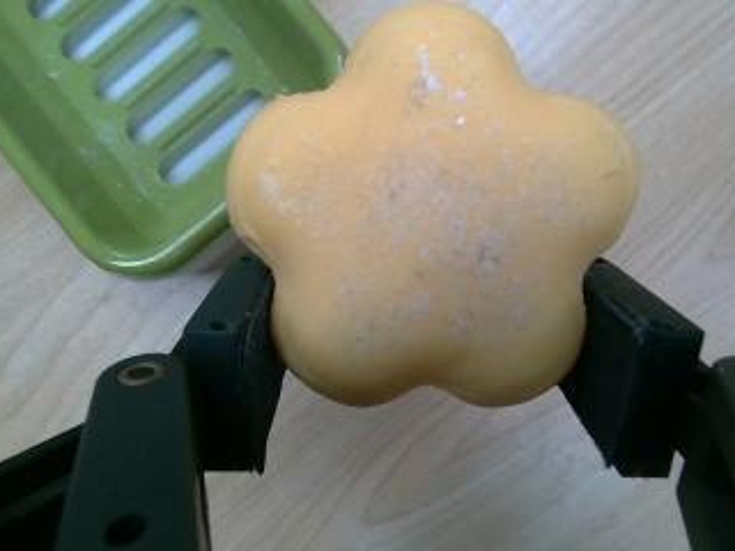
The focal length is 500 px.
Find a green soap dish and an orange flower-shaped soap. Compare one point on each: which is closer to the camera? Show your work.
Green soap dish: pixel (113, 88), depth ≈ 16.5 cm
Orange flower-shaped soap: pixel (435, 182), depth ≈ 7.0 cm
Depths: 7.0 < 16.5
Closer to the camera: orange flower-shaped soap
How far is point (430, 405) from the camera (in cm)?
17.2
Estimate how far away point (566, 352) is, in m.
0.077
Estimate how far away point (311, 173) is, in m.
0.073
